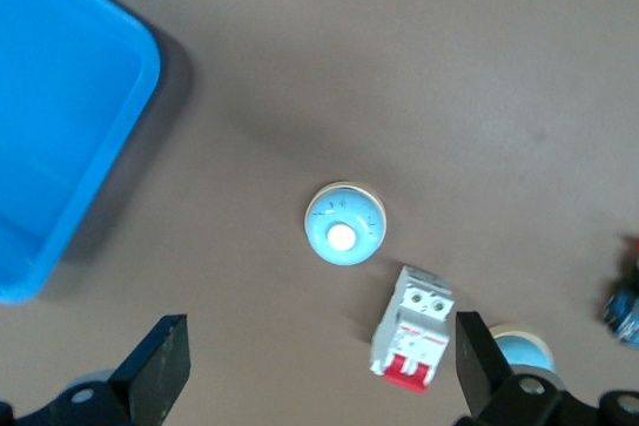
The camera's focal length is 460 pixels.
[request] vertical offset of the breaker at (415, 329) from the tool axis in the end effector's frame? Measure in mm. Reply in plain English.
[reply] The up/down offset of the breaker at (415, 329) from the tool axis, in gripper coordinates, is 78 millimeters down.
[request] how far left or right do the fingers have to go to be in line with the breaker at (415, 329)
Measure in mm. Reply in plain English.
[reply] With respect to the gripper tips, the lateral displacement of the breaker at (415, 329) is 56 millimeters right.
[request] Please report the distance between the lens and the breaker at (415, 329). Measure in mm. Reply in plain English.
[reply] The breaker at (415, 329) appears at a camera distance of 314 millimeters.
